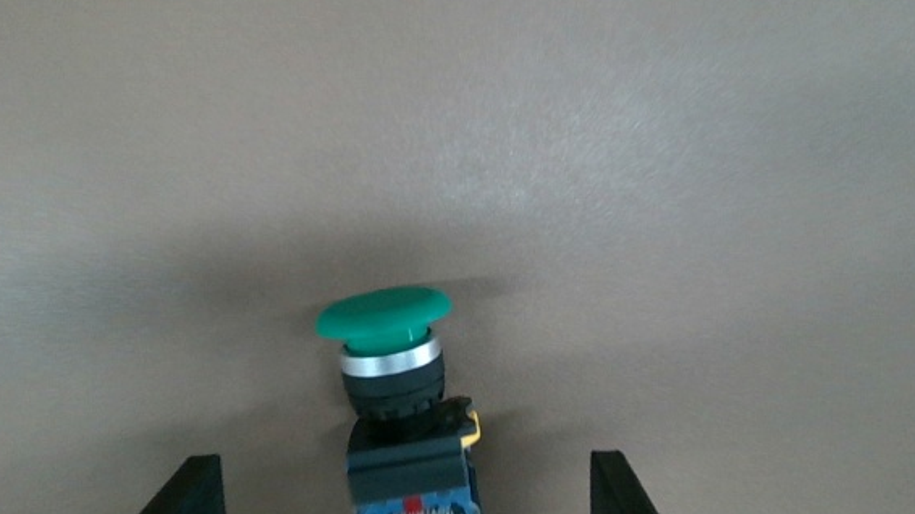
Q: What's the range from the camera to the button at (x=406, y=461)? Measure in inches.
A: That's 6.4 inches.
